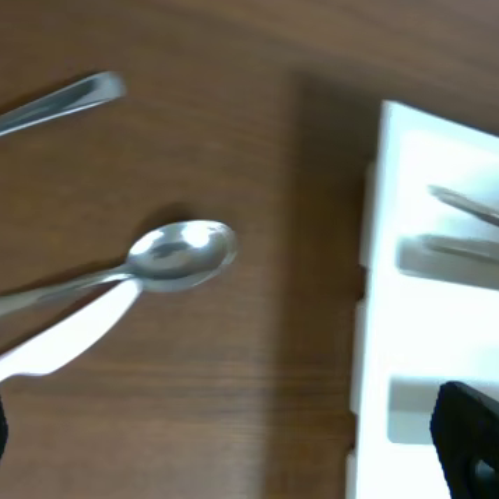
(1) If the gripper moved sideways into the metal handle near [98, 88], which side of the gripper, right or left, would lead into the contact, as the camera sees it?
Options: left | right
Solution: left
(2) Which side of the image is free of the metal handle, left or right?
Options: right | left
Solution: right
